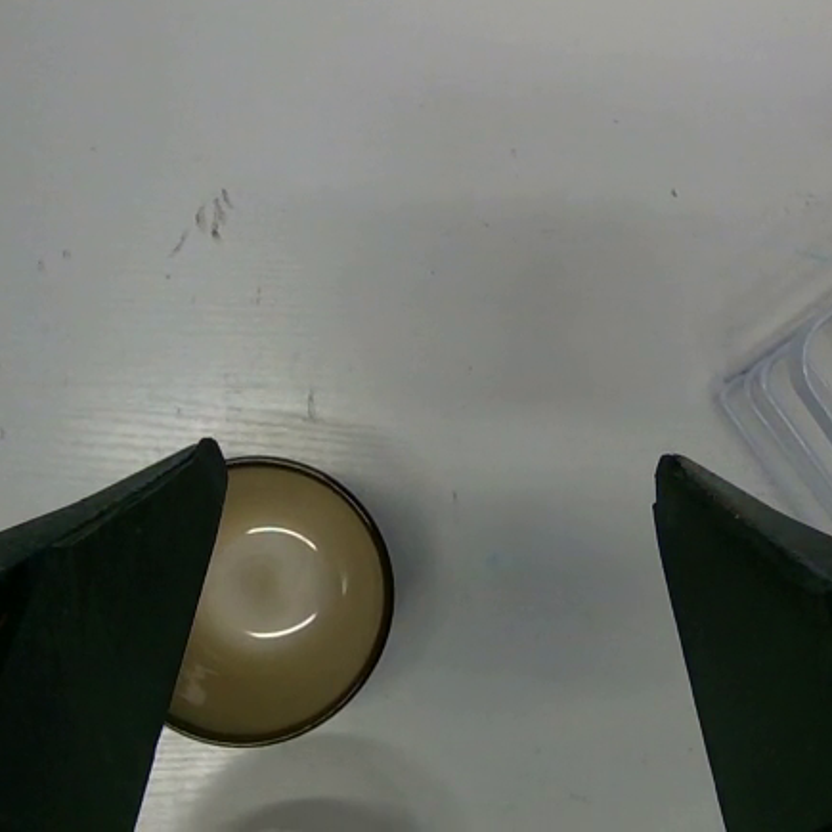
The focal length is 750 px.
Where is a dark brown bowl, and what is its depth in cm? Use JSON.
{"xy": [289, 601], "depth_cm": 34.5}
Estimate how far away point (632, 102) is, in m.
0.418
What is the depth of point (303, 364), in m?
0.371
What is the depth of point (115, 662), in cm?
10.4
